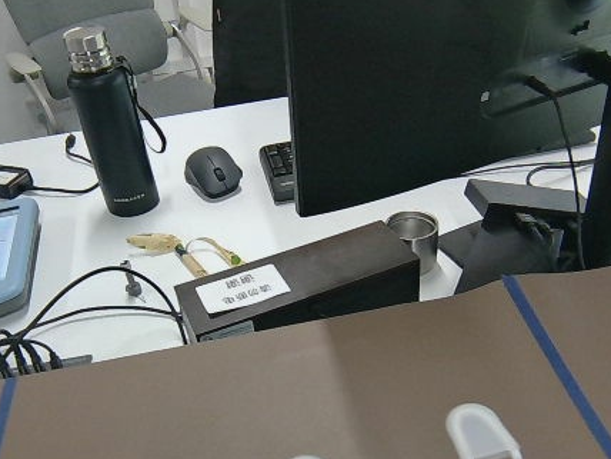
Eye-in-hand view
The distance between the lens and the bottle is 75.9 cm.
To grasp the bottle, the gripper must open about 6.9 cm.
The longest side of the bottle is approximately 22.7 cm.
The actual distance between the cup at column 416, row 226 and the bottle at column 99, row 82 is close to 39.8 cm.
